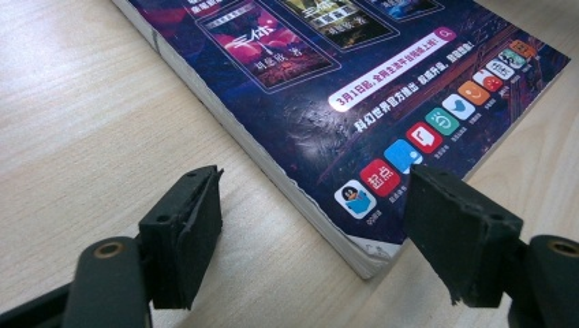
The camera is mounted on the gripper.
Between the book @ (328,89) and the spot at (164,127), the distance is 7.2 centimeters.
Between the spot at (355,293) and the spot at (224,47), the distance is 11.7 centimeters.
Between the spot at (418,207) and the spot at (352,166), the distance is 3.4 centimeters.
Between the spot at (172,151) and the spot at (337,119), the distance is 6.8 centimeters.
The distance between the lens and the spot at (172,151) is 11.8 centimeters.
